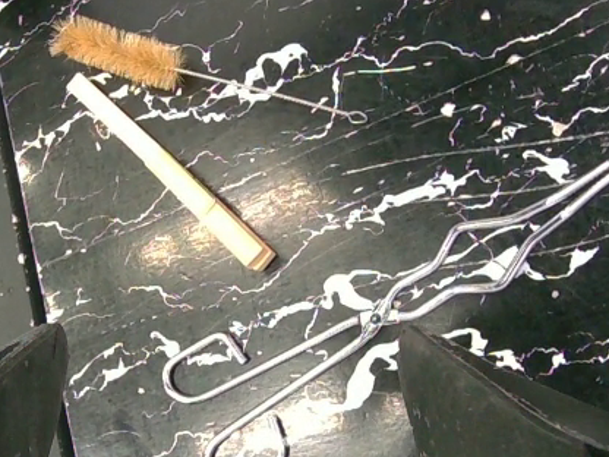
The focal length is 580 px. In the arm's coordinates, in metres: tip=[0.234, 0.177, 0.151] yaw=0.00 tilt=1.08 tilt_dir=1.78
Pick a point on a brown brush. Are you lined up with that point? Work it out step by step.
Brown brush: pixel (151, 63)
Going straight down, the gripper lands at: (340, 348)
Gap right in the picture ≈ -0.100 m
Gap up in the picture ≈ 0.162 m
Picture right, in the arm's axes = (cos(yaw), sin(yaw)) = (cos(0.00), sin(0.00)) = (1.000, 0.000)
Picture up, in the arm's axes = (-sin(yaw), cos(yaw)) = (0.000, 1.000)
Move = gap right * picture right + gap up * picture up = -0.100 * (1.000, 0.000) + 0.162 * (0.000, 1.000) = (-0.100, 0.162) m
New position = tip + move = (0.234, 0.177) + (-0.100, 0.162) = (0.134, 0.339) m
Distance to move = sqrt((-0.100)^2 + 0.162^2) = 0.190 m
Lined up (within 0.02 m)? 0.190 >= 0.02, so no
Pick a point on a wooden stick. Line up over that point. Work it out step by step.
Wooden stick: pixel (217, 217)
Going straight down, the gripper lands at: (340, 348)
Gap right in the picture ≈ -0.059 m
Gap up in the picture ≈ 0.067 m
Picture right, in the arm's axes = (cos(yaw), sin(yaw)) = (cos(0.00), sin(0.00)) = (1.000, 0.000)
Picture up, in the arm's axes = (-sin(yaw), cos(yaw)) = (0.000, 1.000)
Move = gap right * picture right + gap up * picture up = -0.059 * (1.000, 0.000) + 0.067 * (0.000, 1.000) = (-0.059, 0.067) m
New position = tip + move = (0.234, 0.177) + (-0.059, 0.067) = (0.175, 0.244) m
Distance to move = sqrt((-0.059)^2 + 0.067^2) = 0.089 m
Lined up before moving (within 0.02 m)? 0.089 >= 0.02, so no
